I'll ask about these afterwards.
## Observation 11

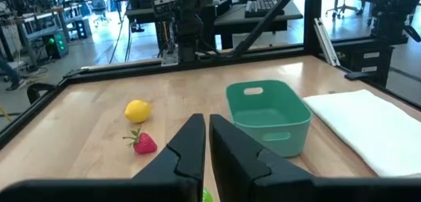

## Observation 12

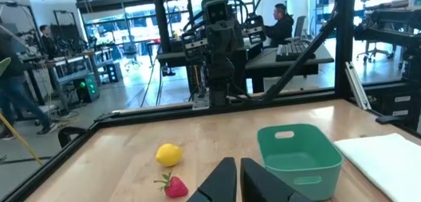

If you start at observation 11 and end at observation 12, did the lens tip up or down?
up

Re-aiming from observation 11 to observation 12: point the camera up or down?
up

